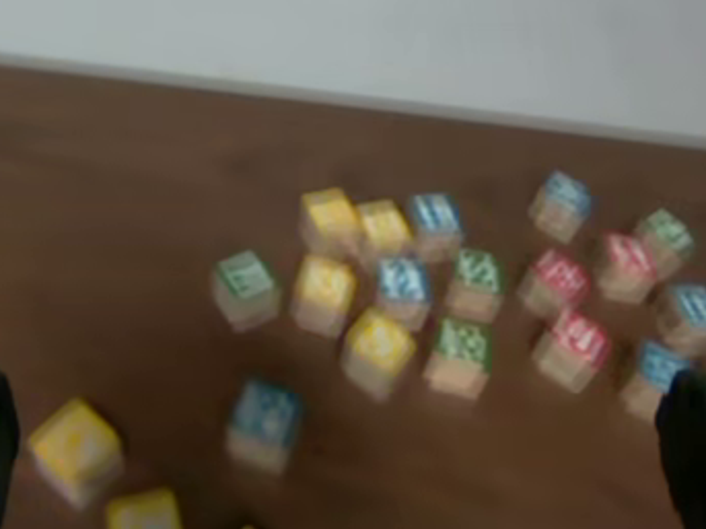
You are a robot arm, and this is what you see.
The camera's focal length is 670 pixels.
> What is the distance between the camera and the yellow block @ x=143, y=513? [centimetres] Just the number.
30.7
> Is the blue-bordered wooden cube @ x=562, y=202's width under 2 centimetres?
no
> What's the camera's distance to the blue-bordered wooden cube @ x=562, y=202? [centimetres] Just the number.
51.1
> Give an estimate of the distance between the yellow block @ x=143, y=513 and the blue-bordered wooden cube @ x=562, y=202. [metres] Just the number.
0.359
